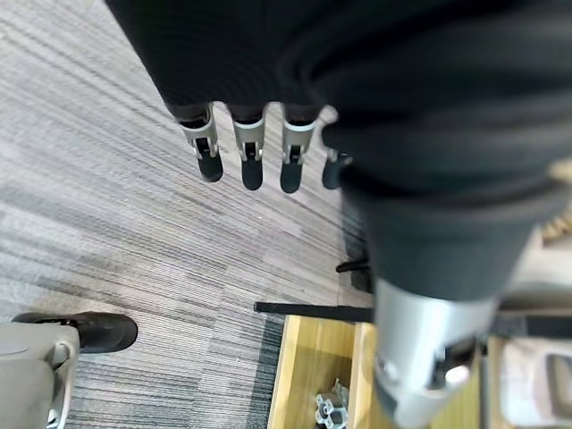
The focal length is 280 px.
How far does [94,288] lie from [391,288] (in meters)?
0.567

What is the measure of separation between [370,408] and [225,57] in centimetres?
48.0

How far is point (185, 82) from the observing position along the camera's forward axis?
73mm

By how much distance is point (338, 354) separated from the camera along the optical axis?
0.627 metres

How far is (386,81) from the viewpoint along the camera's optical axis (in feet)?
0.149

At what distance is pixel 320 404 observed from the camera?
0.562 meters

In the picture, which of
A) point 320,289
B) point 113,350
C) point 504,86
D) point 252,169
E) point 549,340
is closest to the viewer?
point 504,86

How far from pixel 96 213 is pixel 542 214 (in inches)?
23.99

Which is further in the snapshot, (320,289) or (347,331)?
(320,289)

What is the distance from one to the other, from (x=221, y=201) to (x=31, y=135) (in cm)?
34.5

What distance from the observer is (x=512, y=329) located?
265mm

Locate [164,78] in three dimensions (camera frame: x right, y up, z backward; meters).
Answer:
(-0.033, 0.040, -0.073)

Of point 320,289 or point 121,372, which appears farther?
point 320,289

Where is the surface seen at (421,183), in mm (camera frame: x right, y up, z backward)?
(23, 9, -49)

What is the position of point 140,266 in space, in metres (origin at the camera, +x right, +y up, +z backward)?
(-0.289, -0.066, -0.535)

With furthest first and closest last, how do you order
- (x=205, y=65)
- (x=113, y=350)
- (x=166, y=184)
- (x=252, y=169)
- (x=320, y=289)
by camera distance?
(x=320, y=289)
(x=166, y=184)
(x=113, y=350)
(x=252, y=169)
(x=205, y=65)

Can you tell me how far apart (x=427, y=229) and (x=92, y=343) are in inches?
21.31

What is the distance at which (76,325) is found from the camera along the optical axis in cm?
42.6

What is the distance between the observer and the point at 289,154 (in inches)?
6.26

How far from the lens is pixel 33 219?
45.5 centimetres

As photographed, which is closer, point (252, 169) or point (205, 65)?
point (205, 65)

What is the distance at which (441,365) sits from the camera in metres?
0.063

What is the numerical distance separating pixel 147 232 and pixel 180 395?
32.1 cm
